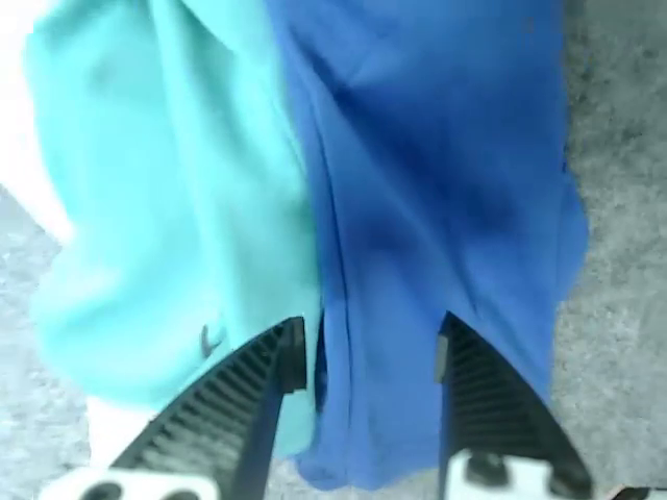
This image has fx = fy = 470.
**Question:** What's the distance to pixel <154, 221> from the camera position? (Unit: centimeters)
**Answer:** approx. 13 cm

**Question:** For this image, determine the depth of the blue shirt seen at <438, 188>. (Unit: centimeters)
**Answer:** approx. 13 cm

**Question:** Report the depth difference of pixel <226, 326> with respect to pixel <171, 26>. (Unit: centimeters)
**Answer:** approx. 2 cm

**Question:** i need the depth for the teal shirt seen at <157, 177>
(Unit: centimeters)
**Answer:** approx. 13 cm

